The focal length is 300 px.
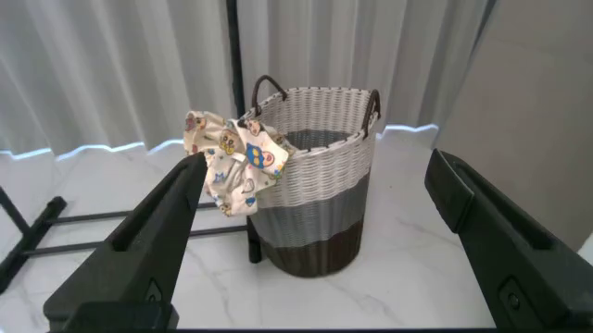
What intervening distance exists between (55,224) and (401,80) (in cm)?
160.4

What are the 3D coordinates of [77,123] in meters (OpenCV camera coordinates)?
(-1.036, -0.207, 1.404)

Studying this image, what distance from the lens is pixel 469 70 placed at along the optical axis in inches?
51.41

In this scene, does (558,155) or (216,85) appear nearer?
(558,155)

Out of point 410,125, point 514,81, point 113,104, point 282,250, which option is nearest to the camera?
point 282,250

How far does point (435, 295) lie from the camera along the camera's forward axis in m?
0.840

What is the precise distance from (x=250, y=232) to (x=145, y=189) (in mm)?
565

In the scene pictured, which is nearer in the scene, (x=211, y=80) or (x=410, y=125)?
(x=211, y=80)

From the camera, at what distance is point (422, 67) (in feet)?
4.917

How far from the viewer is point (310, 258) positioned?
2.688ft

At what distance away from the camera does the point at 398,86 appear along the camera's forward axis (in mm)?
1537

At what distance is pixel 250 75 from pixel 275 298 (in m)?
0.967

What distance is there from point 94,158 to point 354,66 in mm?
1293

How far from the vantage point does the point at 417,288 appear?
2.814 ft

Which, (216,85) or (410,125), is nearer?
(216,85)

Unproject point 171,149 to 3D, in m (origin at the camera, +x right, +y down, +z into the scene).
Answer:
(-0.604, -0.086, 1.463)

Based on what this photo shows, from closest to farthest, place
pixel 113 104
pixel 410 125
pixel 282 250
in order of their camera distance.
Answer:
pixel 282 250 < pixel 113 104 < pixel 410 125

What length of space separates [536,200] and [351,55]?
3.050 feet

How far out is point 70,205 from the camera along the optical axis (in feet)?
3.666

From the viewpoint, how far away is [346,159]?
0.645 metres

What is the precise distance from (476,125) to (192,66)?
1.259 m

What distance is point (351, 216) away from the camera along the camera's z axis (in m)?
0.795

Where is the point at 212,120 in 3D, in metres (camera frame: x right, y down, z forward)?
(-0.166, -0.093, 0.602)
